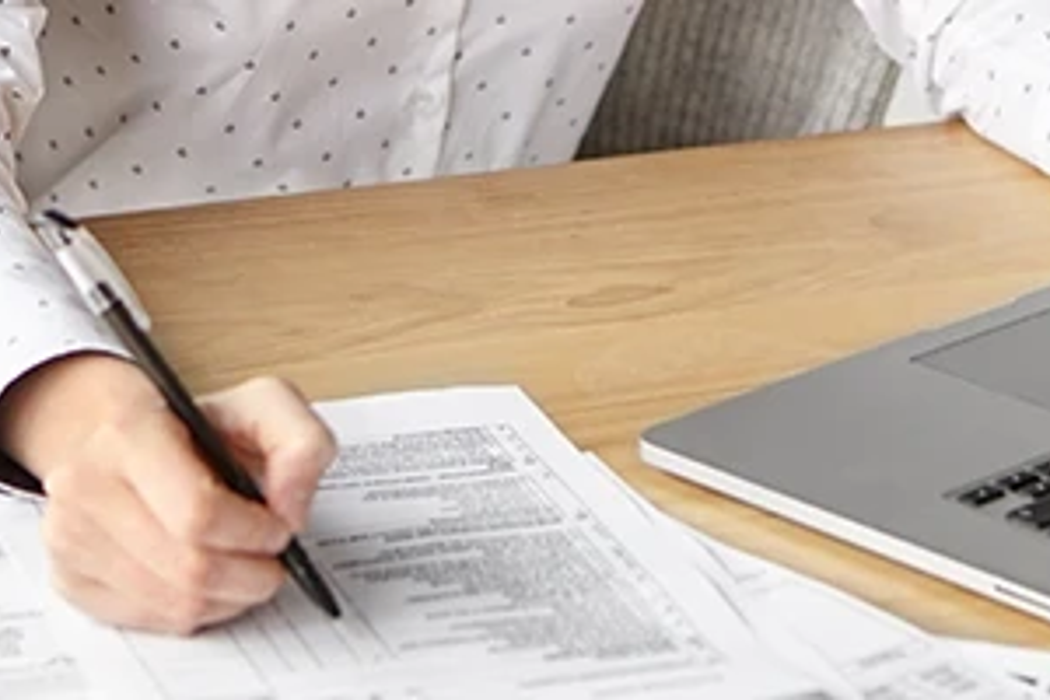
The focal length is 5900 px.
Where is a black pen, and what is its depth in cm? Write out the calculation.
Location: (166, 379)
Edges: (43, 211), (334, 614)
Size in pixels = sqrt((334 - 43)**2 + (614 - 211)**2) = 497 px
True size ~ 14.3 cm
Depth = focal length * true size / size in pixels = 5900 * 14.3 / 497 = 169.8 cm
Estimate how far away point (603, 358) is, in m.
1.908
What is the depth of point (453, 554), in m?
1.707
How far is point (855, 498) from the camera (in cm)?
175.5
